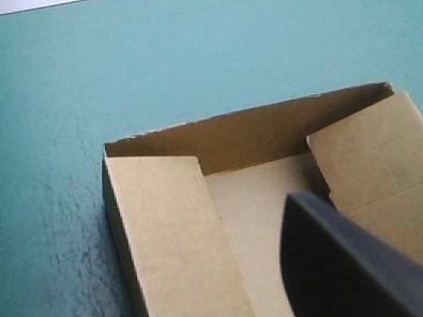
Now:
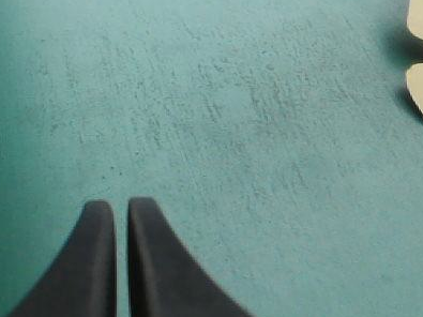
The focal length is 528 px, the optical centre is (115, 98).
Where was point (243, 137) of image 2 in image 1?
out of view
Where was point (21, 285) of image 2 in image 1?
out of view
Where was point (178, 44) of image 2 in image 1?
hidden
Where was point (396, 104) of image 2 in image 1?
hidden
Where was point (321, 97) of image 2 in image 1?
hidden
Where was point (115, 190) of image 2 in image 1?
out of view
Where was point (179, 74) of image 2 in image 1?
hidden
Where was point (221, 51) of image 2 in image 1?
hidden
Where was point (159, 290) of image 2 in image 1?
on the gripper
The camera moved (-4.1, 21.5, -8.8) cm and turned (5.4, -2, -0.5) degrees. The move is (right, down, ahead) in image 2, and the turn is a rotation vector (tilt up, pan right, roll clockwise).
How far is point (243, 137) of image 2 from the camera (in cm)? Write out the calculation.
Match in image 1: out of view, so can't triangulate
Depth by eye ~ 54.1 cm
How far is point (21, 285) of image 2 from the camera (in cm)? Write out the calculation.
Match in image 1: out of view, so can't triangulate
Depth by eye ~ 44.9 cm
